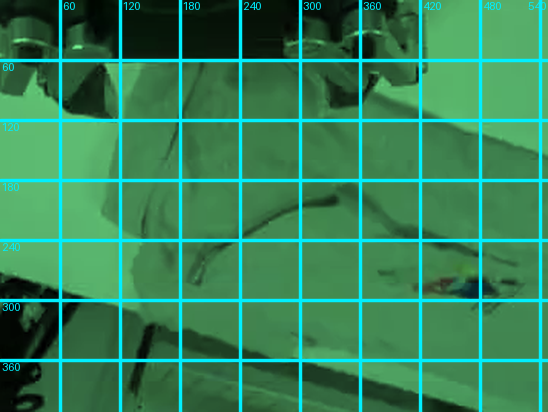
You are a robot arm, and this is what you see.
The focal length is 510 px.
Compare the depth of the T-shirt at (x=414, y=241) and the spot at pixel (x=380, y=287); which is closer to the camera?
Looks like the T-shirt at (x=414, y=241).
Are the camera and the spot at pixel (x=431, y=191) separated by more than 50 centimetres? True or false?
false
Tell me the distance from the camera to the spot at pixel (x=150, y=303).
I'd say 53.4 centimetres.
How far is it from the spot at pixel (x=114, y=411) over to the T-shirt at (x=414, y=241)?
~104.0 centimetres
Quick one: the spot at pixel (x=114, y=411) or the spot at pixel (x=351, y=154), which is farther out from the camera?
The spot at pixel (x=114, y=411) lies farther out.
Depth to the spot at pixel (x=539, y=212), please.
33.1 centimetres.
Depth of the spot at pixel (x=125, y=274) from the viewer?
It's 48.4 centimetres away.
